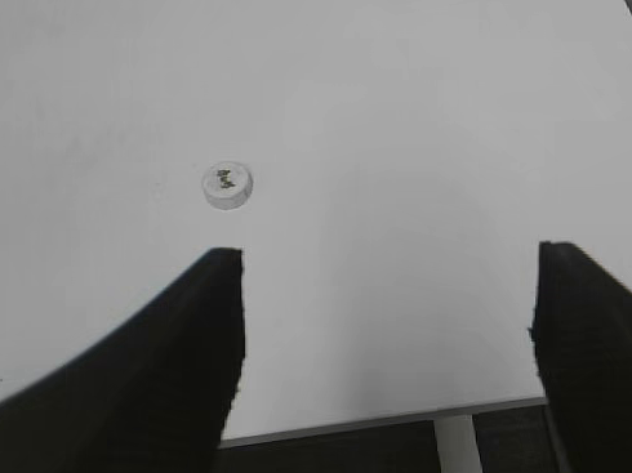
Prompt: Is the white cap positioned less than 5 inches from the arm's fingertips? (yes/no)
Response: no

